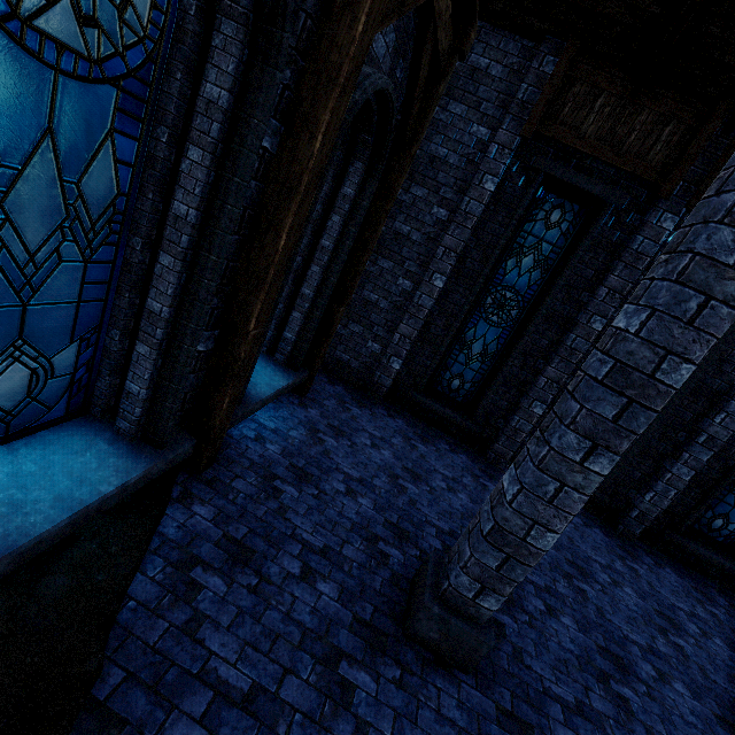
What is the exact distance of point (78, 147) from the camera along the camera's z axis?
2215mm

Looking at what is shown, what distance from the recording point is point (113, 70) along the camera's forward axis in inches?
85.8

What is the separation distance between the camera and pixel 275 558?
3.70m

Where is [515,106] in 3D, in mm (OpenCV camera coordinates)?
(2569, -4549, 6398)

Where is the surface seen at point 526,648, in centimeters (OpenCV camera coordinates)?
(177, 312, 409)

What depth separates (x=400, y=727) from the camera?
113 inches

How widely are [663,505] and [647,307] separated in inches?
273

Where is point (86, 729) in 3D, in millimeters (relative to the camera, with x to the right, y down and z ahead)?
(-1659, 2141, 2172)

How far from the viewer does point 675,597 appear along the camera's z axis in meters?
6.45

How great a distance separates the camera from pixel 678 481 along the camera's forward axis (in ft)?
23.5

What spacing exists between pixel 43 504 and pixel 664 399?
4.44 metres

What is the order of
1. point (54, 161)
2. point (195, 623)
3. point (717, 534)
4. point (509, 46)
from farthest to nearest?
point (717, 534) → point (509, 46) → point (195, 623) → point (54, 161)

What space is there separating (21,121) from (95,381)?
2.03m

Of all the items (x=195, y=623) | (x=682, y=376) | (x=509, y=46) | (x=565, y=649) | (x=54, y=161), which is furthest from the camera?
(x=509, y=46)

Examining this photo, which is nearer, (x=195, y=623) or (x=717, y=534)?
(x=195, y=623)

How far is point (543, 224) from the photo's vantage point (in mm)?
7148

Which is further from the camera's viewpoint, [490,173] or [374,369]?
[374,369]

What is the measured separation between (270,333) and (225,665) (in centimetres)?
436

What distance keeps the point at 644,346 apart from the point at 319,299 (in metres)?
4.35

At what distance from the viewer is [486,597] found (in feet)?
10.9

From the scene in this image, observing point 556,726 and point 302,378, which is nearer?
point 556,726

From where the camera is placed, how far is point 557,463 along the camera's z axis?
2896 millimetres

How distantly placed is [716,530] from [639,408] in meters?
7.93
